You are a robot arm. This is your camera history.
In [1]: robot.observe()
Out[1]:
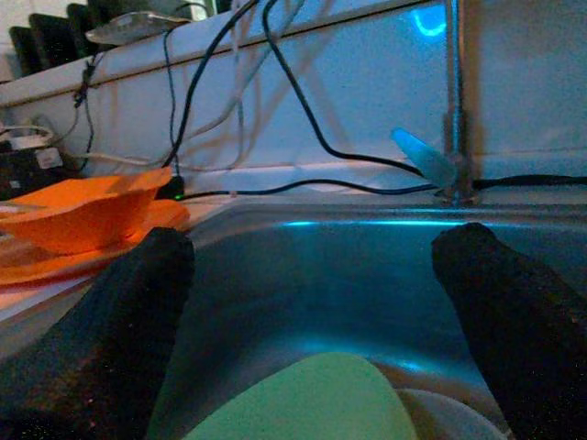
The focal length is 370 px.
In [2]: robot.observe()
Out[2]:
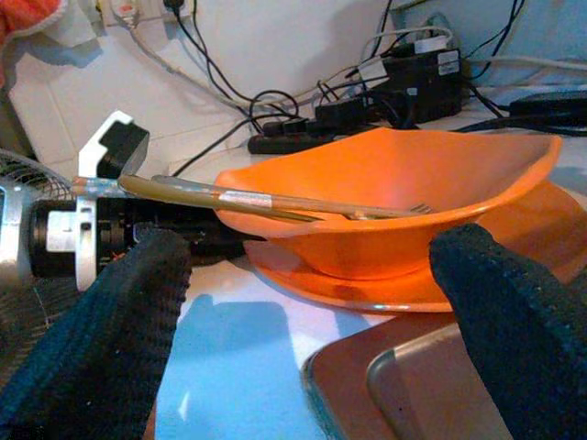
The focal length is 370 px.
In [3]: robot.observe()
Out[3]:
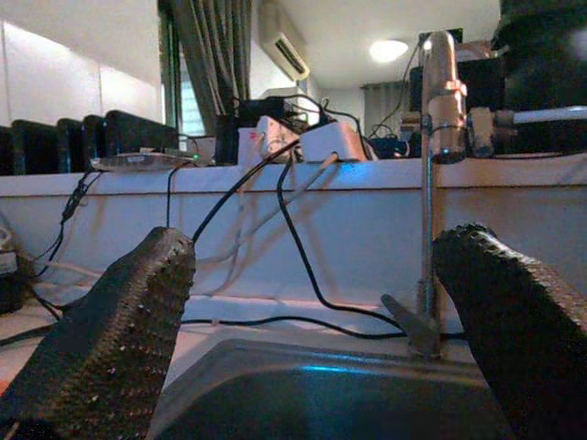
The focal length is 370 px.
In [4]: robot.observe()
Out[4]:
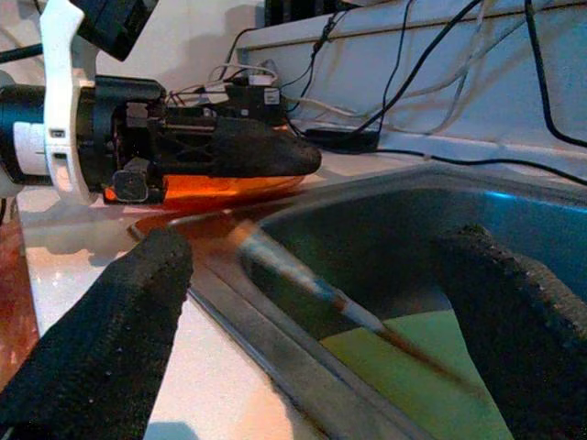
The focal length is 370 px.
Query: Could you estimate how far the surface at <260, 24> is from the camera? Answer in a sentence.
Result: From where the picture was taken, the surface at <260, 24> is about 39 inches away.
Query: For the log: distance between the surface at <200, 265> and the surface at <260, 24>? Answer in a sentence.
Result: The surface at <200, 265> and the surface at <260, 24> are 37 inches apart.
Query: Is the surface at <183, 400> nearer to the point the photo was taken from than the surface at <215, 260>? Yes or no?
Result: yes
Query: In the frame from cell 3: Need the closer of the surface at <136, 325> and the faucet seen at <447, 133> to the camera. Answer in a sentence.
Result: In the comparison between the surface at <136, 325> and the faucet seen at <447, 133>, the closer to the camera is the surface at <136, 325>.
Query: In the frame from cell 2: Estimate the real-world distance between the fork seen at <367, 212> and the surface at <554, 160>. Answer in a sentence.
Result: A straight line from the fork seen at <367, 212> to the surface at <554, 160> would be 4 inches long.
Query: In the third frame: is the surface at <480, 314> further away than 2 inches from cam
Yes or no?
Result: yes
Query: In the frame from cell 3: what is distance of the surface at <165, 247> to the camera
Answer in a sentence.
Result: The estimated depth of the surface at <165, 247> from the camera is 3 inches.
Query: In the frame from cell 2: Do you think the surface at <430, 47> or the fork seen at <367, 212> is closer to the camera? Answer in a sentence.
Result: Between the surface at <430, 47> and the fork seen at <367, 212>, the one more in the foreground is the fork seen at <367, 212>.
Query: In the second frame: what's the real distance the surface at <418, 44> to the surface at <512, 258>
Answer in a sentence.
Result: The surface at <512, 258> lies at a distance from the surface at <418, 44> of about 25 inches.
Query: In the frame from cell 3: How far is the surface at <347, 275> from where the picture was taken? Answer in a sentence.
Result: The range from the camera to the surface at <347, 275> is 20 inches.
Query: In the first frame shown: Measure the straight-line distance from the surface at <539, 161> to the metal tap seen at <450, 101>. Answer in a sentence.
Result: From the surface at <539, 161> to the metal tap seen at <450, 101> it is 5 inches.
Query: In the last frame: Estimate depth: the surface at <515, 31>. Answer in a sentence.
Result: The estimated depth of the surface at <515, 31> from the camera is 18 inches.
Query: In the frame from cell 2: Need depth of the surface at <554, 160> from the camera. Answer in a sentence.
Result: The range from the camera to the surface at <554, 160> is 7 inches.
